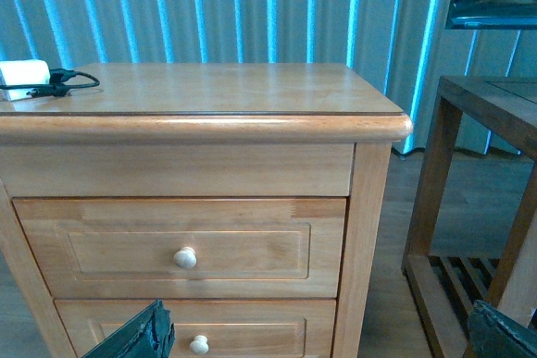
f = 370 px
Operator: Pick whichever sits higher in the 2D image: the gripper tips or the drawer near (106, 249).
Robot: The drawer near (106, 249) is higher in the 2D image.
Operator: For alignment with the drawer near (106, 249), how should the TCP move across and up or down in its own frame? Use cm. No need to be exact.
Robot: It's 21 cm to the left and 17 cm down in the gripper's frame.
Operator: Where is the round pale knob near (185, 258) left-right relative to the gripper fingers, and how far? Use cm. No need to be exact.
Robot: From here, 12 cm to the left.
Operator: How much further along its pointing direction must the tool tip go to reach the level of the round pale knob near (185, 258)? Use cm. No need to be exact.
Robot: The round pale knob near (185, 258): 27 cm.
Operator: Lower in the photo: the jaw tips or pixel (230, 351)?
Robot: Pixel (230, 351) is lower in the photo.
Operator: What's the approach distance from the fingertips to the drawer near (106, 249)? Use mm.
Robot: 284 mm more.
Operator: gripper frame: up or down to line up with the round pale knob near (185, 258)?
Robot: It's down in the gripper's frame.
